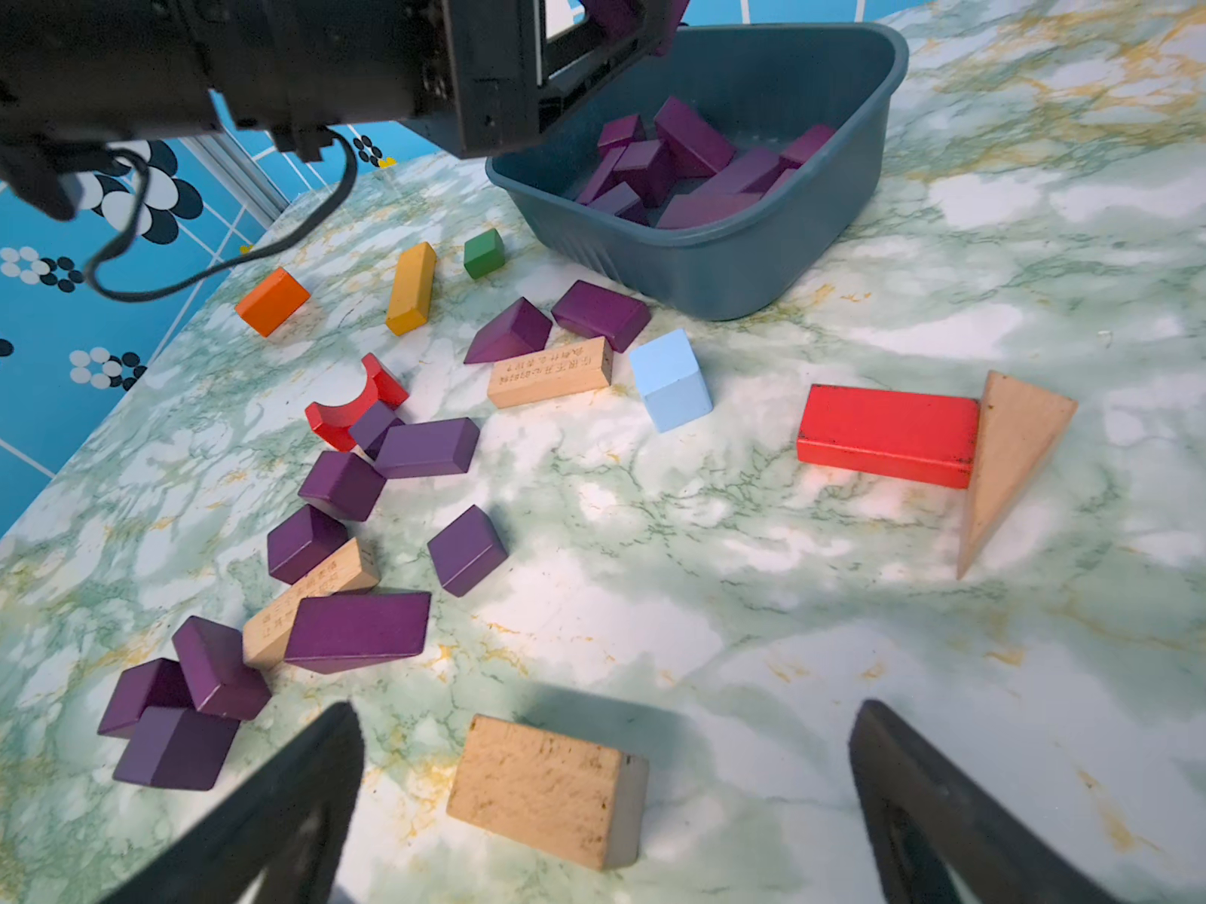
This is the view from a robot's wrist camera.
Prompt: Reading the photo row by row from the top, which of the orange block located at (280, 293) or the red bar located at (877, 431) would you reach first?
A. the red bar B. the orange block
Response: B

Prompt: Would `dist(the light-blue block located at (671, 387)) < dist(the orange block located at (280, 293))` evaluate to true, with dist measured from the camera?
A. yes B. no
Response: A

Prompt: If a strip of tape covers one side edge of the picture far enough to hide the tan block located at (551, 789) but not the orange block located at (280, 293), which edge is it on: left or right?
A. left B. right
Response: B

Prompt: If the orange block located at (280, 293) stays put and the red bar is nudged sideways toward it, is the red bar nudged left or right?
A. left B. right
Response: A

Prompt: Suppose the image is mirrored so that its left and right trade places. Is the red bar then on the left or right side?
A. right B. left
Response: B

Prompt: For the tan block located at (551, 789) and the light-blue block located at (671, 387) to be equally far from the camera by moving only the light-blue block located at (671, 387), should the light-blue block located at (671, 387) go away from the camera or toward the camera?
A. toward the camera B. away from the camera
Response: A

